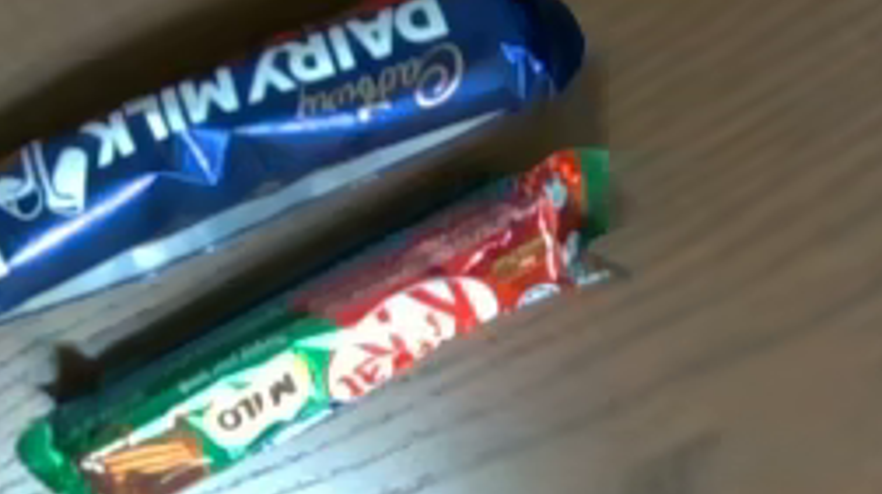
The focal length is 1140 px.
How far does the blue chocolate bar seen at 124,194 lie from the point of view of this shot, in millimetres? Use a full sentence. The depth of the blue chocolate bar seen at 124,194 is 222 mm.
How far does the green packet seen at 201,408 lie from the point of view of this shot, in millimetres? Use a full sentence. The depth of the green packet seen at 201,408 is 242 mm.
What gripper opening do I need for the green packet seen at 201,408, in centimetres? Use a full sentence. The estimated width of the green packet seen at 201,408 is 2.6 cm.
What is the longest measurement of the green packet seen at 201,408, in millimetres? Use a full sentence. The object referred to as the green packet seen at 201,408 is roughly 137 mm long.
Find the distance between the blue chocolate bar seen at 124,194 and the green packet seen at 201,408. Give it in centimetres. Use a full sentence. The distance from the blue chocolate bar seen at 124,194 to the green packet seen at 201,408 is 4.9 cm.
